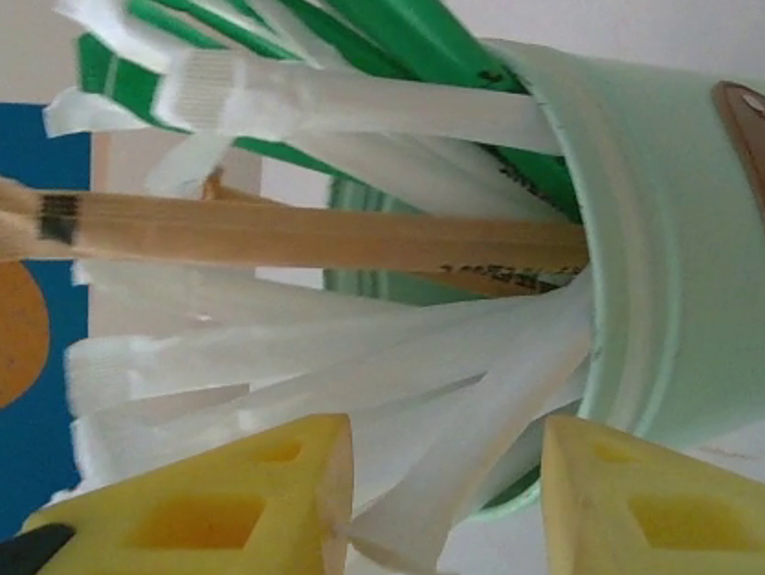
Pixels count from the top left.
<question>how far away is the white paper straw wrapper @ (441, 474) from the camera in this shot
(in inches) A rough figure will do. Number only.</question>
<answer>4</answer>
